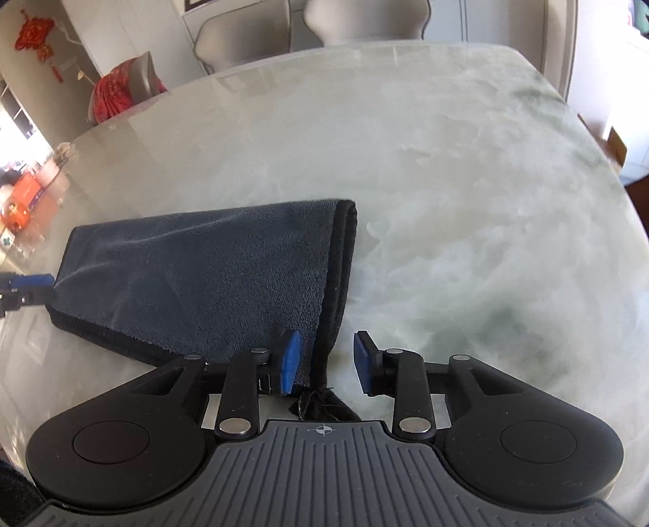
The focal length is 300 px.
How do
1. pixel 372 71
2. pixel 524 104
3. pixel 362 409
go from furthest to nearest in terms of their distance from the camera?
1. pixel 372 71
2. pixel 524 104
3. pixel 362 409

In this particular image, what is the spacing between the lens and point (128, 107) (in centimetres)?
98.4

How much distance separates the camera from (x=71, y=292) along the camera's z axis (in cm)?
25.2

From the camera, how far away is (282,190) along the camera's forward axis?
0.268 meters

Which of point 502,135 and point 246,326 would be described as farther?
point 502,135

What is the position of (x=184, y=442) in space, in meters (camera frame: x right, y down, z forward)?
(-0.029, 0.035, 0.050)

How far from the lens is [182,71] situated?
1.238 metres

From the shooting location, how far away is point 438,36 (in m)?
0.938

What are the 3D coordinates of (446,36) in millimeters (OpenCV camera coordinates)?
(509, -983, 929)

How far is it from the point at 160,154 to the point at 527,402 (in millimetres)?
501

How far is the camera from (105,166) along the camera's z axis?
1.522 ft

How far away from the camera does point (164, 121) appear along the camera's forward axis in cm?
48.8

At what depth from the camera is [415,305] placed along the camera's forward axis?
181 mm

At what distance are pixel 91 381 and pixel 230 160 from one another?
0.914 ft

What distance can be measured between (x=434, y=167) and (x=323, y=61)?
37.0cm

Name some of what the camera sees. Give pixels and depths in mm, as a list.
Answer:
- red cushion (122, 89): 927 mm
- towel (211, 276): 206 mm
- marble table (467, 203): 215 mm

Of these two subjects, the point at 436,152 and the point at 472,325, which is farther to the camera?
the point at 436,152

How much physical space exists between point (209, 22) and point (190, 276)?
4.219 feet
